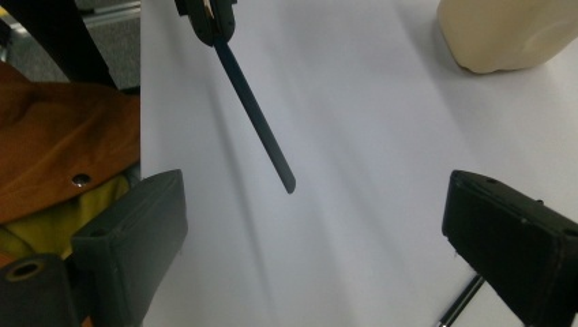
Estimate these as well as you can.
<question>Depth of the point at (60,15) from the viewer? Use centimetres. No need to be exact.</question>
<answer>roughly 36 centimetres</answer>
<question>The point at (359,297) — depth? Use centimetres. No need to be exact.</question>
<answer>roughly 19 centimetres</answer>
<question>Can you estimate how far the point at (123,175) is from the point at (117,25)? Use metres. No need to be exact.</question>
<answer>roughly 1.14 metres</answer>
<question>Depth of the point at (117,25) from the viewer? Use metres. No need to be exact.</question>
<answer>roughly 1.16 metres</answer>
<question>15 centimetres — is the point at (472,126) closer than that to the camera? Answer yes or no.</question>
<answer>no</answer>
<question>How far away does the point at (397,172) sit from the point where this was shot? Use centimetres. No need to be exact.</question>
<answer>roughly 22 centimetres</answer>
